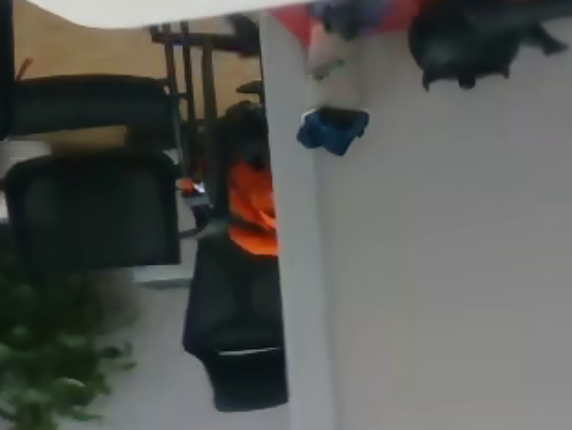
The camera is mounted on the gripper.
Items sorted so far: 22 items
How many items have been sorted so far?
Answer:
So far, 22 items have been sorted.
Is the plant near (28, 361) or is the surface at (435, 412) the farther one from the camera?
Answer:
The plant near (28, 361)
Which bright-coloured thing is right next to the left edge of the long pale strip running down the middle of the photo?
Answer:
The orange item
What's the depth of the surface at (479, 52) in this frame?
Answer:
1.28 m
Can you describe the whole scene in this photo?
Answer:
The photo is a slightly blurry view of what looks like an office, with dark chairs and a leafy green plant on the left. A large plain pale surface fills the right side, with a pale vertical strip along its left edge. Near the top there is a small blue item, and a bright orange item sits among the dark furniture.
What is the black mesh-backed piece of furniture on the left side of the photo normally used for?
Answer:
It is normally used for sitting on.
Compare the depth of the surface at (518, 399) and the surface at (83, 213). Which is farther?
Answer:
The surface at (83, 213)
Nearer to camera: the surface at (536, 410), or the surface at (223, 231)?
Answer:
The surface at (536, 410)
